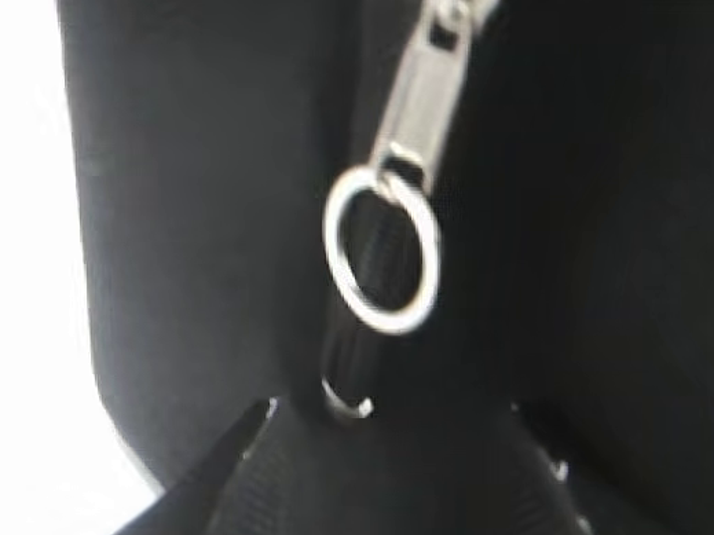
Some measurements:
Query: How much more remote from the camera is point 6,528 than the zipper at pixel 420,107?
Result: Approximately 3.1 inches.
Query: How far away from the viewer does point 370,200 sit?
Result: Approximately 4.3 inches.
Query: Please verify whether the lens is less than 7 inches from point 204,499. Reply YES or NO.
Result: YES.
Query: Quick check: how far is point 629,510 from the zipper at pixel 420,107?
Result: Approximately 2.3 inches.
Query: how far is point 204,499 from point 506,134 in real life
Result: Approximately 2.4 inches.
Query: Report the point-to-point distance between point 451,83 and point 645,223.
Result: Approximately 1.3 inches.
